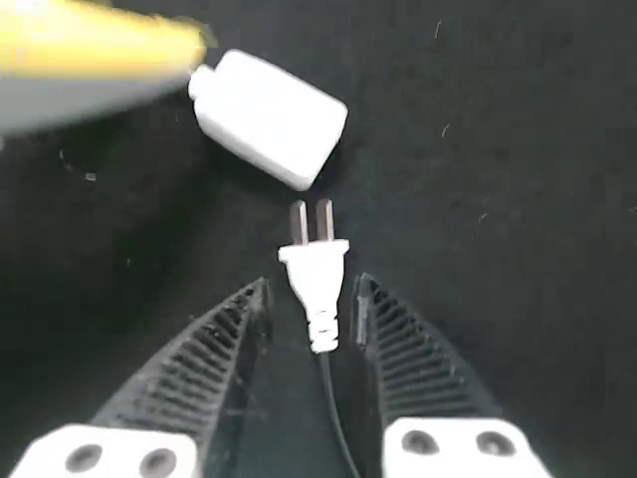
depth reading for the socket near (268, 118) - 15.2 cm
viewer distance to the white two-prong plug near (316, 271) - 14.8 cm
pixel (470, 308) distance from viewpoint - 16.4 cm
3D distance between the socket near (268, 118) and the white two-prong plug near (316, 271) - 5.4 cm
